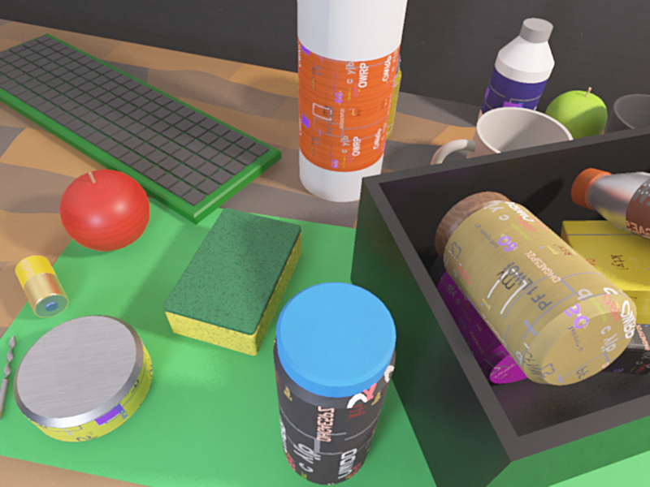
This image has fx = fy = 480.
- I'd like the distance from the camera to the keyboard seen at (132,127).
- 54.1 centimetres.
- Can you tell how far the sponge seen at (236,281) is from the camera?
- 37.9 centimetres.
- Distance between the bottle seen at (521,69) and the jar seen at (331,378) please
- 44.8 centimetres.
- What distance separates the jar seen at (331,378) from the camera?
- 20.7 centimetres.
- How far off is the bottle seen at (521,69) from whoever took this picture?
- 51.8 centimetres.
